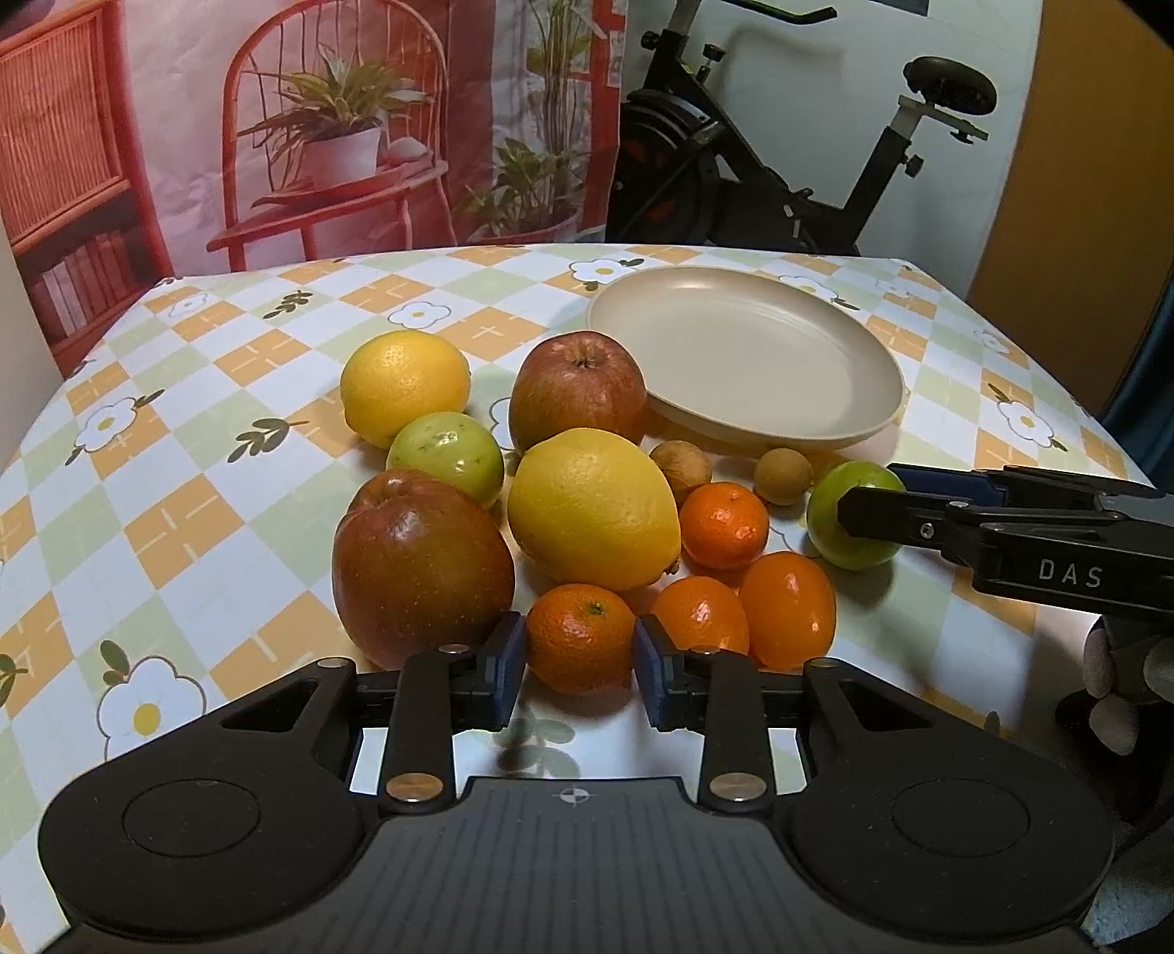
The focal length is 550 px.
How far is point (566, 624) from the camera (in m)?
0.152
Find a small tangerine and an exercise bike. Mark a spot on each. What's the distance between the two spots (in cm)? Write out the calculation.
Small tangerine: at (580, 637), depth: about 15.0 cm
Exercise bike: at (761, 210), depth: about 111.3 cm
Difference in the image plane: about 83.2 cm
Depth difference = 111.3 - 15.0 = 96.3 cm
Total distance = sqrt(difference in the image plane^2 + depth difference^2) = sqrt(83.2^2 + 96.3^2) = 127.3 cm
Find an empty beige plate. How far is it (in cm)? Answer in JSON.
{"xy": [749, 353], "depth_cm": 32.7}
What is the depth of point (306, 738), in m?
0.067
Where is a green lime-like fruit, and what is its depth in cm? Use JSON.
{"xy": [827, 519], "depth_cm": 20.1}
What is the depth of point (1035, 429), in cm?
30.8
